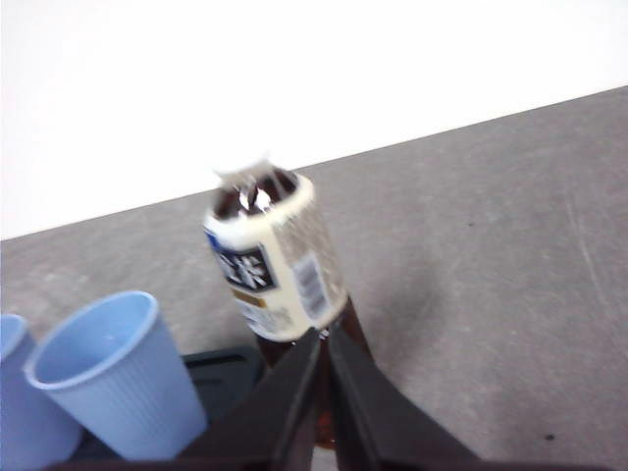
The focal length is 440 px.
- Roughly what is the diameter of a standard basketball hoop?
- A standard basketball hoop is about 46 centimetres (18 inches) across.
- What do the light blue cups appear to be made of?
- Probably plastic
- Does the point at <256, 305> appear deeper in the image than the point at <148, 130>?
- no
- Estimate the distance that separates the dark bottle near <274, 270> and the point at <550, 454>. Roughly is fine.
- 19 cm
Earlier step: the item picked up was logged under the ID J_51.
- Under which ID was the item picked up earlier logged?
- It was logged under the ID J_51.
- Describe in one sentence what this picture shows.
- A dark bottle with a pale label stands on a grey surface beside light blue cups, with dark gripper parts at the bottom of the view.
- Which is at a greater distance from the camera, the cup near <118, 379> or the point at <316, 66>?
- the point at <316, 66>
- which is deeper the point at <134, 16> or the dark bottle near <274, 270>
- the point at <134, 16>
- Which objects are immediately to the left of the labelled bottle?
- The light blue cups are to the left of the bottle.
